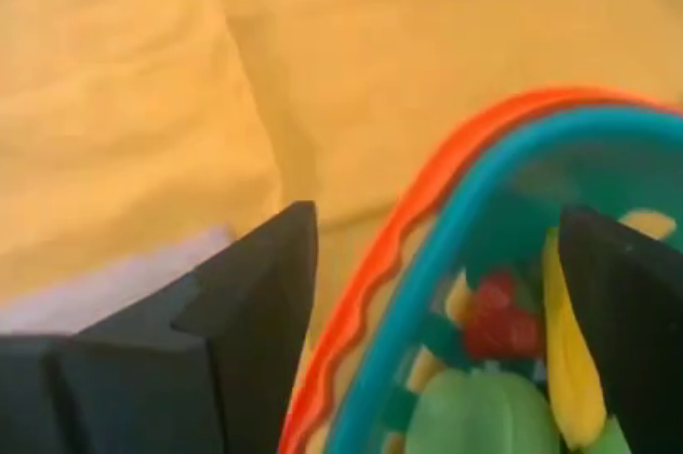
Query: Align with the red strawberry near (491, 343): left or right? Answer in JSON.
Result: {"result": "right"}
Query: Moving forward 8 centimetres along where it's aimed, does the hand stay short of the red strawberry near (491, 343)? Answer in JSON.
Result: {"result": false}
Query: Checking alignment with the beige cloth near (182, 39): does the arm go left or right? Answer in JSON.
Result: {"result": "left"}
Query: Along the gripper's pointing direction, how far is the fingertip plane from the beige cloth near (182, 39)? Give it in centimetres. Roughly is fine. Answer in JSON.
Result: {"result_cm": 17}
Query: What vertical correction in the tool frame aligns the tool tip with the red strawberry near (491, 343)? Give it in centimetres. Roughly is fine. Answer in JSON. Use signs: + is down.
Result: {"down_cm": 6}
